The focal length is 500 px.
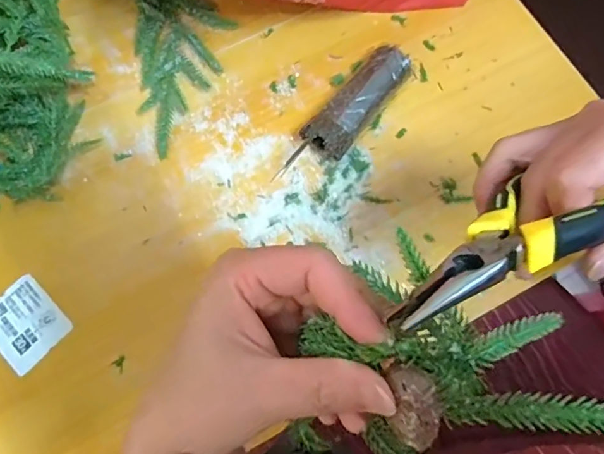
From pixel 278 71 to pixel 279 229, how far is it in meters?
0.144

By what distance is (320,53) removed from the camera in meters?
0.427

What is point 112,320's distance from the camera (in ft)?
1.248

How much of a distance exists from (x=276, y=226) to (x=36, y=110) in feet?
0.709

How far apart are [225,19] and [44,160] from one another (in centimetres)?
19.9

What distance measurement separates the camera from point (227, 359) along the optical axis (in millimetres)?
194

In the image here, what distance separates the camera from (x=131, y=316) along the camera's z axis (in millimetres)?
380

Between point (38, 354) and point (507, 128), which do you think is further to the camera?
point (507, 128)

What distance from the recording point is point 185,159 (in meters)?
0.408

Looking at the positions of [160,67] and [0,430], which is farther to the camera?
[160,67]

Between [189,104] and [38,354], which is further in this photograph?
[189,104]

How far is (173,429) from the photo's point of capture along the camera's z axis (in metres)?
0.204

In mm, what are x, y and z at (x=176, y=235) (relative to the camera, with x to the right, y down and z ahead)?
(-99, 5, 393)

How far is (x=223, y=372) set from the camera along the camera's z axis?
0.195 m

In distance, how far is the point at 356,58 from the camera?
1.412 feet

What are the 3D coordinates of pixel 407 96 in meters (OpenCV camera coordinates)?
(0.091, -0.113, 0.423)

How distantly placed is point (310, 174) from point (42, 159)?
0.212 m

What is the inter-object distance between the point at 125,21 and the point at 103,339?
28.2cm

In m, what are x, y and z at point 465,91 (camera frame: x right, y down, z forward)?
(0.141, -0.117, 0.422)

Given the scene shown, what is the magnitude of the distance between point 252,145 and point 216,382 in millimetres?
250

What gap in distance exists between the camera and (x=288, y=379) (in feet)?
0.599
